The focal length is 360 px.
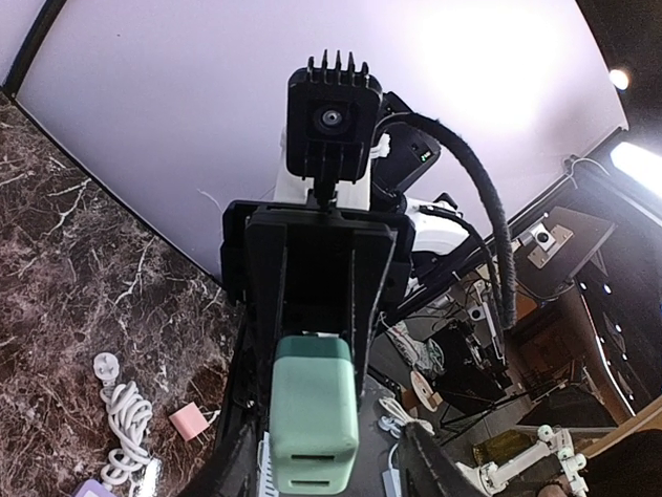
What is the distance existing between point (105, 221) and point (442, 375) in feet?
11.448

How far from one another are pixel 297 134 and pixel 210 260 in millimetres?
673

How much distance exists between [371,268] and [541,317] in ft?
16.243

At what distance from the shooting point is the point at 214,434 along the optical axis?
0.465 meters

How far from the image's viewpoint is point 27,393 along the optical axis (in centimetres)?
28.2

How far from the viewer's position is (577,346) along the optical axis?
3.748 m

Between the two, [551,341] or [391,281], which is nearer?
[391,281]

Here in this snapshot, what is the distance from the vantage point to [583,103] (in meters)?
0.593

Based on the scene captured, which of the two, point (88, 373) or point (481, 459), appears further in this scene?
point (481, 459)

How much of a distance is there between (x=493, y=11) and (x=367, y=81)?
0.610 metres

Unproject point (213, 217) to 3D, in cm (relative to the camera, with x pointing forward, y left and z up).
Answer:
(71.0, 24.0, 6.4)

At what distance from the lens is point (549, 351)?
3.878 metres

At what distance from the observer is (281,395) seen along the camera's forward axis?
10.2 centimetres

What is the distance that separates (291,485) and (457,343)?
3.693m

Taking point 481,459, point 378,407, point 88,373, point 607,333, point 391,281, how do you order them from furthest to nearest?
point 607,333 → point 481,459 → point 378,407 → point 88,373 → point 391,281

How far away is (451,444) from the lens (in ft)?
9.278

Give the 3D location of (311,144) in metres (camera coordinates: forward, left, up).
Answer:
(0.144, 0.008, 0.043)

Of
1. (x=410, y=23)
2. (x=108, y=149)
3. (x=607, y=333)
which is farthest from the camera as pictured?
(x=607, y=333)

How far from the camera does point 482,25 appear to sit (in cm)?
52.8

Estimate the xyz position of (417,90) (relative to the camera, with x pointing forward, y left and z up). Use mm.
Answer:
(596, -156, 284)

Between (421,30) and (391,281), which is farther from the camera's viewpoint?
(421,30)

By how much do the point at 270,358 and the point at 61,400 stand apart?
37.7 cm

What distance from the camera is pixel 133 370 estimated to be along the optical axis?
1.407ft
